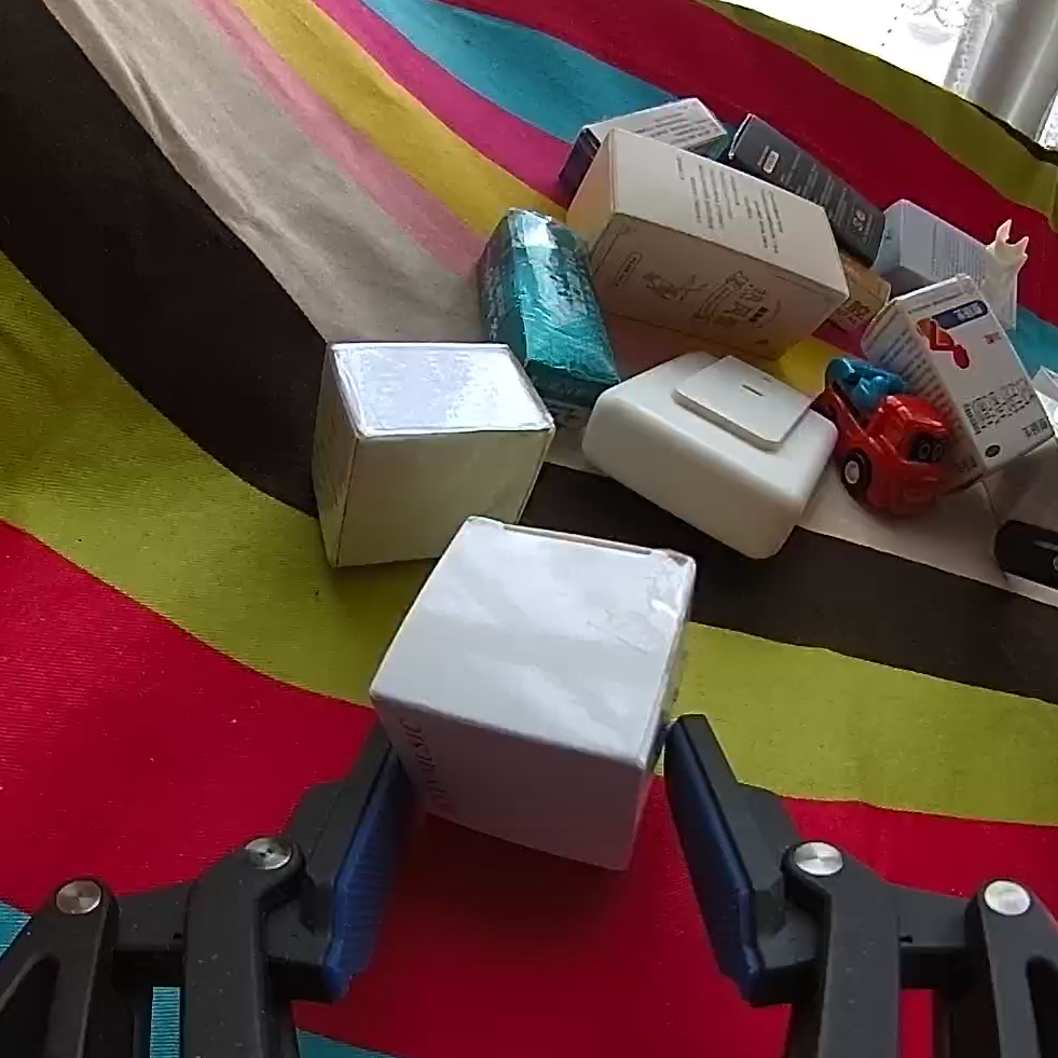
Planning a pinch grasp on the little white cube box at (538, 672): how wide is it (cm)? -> ~4.1 cm
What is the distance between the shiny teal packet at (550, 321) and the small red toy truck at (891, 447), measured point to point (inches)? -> ~4.4 in
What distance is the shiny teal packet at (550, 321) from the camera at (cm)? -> ~17.3 cm
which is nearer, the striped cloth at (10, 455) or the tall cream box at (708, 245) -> the striped cloth
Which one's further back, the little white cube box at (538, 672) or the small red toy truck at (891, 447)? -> the small red toy truck
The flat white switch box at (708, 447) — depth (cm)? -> ~16.3 cm
